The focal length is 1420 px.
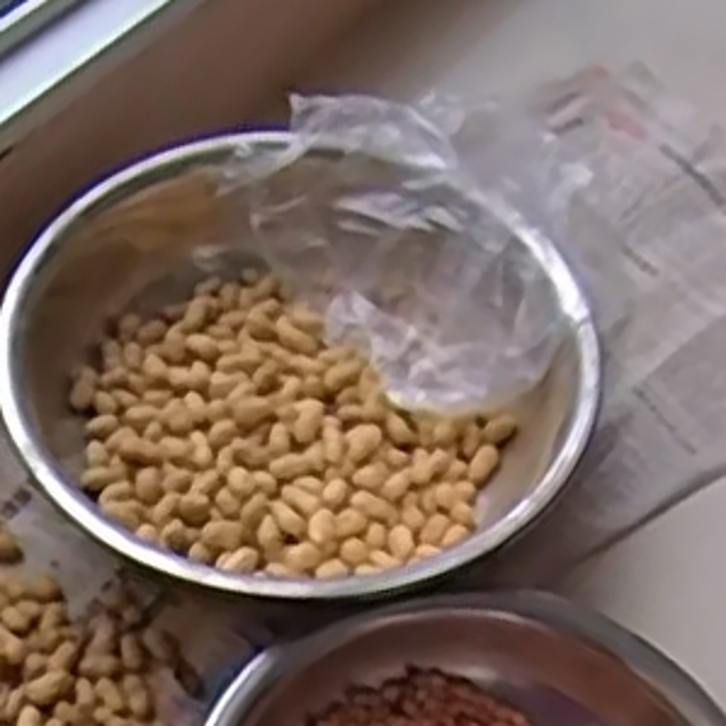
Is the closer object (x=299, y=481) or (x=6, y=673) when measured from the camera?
(x=6, y=673)

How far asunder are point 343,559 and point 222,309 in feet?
0.76

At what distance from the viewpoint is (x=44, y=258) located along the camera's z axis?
96.8cm

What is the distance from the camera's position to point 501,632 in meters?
0.85

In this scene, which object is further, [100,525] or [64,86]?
[64,86]

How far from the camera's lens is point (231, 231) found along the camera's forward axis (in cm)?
103.1

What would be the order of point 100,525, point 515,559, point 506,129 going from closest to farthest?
point 100,525
point 515,559
point 506,129

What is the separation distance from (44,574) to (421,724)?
260mm

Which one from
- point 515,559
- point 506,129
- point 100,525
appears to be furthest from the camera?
point 506,129

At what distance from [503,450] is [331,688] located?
226 millimetres

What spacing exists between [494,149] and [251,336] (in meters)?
0.23

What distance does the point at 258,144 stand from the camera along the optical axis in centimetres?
101.9

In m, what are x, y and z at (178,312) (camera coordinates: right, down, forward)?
(-0.136, -0.038, 1.040)

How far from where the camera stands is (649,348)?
1.09 meters

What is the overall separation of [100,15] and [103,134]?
94 millimetres

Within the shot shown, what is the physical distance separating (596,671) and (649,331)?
1.126 ft

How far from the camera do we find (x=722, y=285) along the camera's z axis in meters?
1.14

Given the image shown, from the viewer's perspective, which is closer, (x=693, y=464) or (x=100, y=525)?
(x=100, y=525)

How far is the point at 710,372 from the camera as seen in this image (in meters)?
1.06

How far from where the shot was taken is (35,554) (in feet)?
3.08

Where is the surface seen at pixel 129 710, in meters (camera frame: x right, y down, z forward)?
(-0.141, 0.211, 0.856)

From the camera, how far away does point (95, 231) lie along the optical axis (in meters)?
1.01

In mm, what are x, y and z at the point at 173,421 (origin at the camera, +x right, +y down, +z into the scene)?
(-131, 40, 979)
